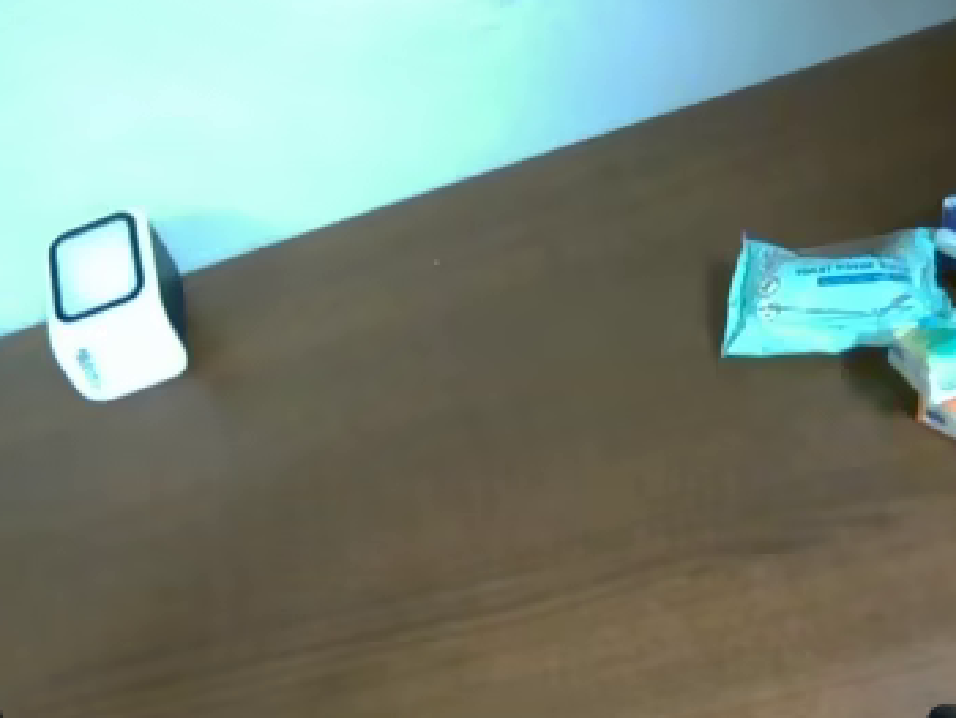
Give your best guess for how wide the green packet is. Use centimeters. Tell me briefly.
The green packet has a width of 5.9 centimetres.
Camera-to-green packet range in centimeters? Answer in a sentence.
The photo places the green packet at a depth of 49.9 centimetres.
